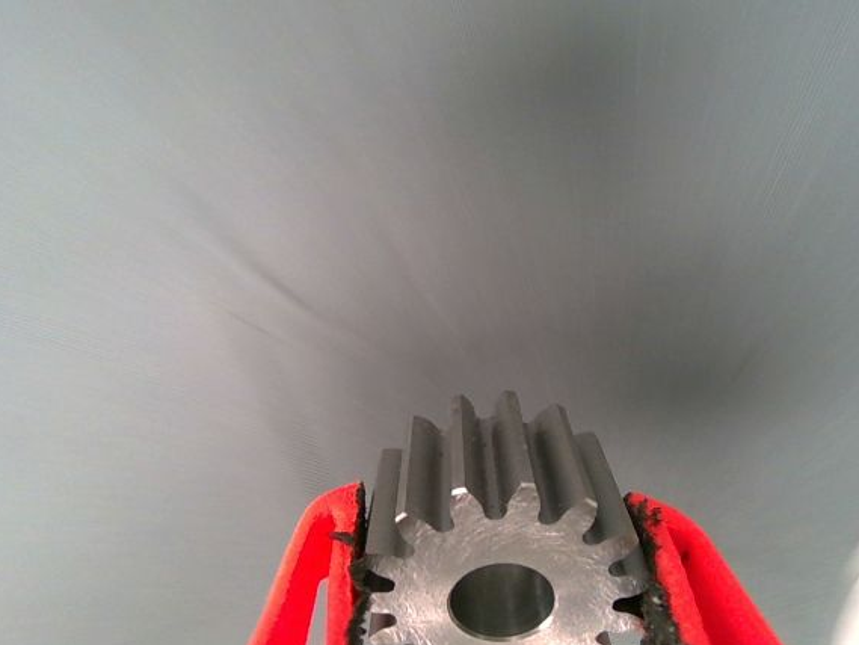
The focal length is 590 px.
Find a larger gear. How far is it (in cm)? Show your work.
Position in the image: (504, 536)
Edge pixels: (369, 551), (636, 538)
Size in the image = √((636 - 369)² + (551 - 538)²) = 267 px
Actual size ≈ 3.5 cm
Depth = focal length × actual size / size in the image = 590 × 3.5 / 267 = 7.7 cm
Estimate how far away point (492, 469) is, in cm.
8.2
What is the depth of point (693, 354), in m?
0.151
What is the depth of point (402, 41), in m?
0.129
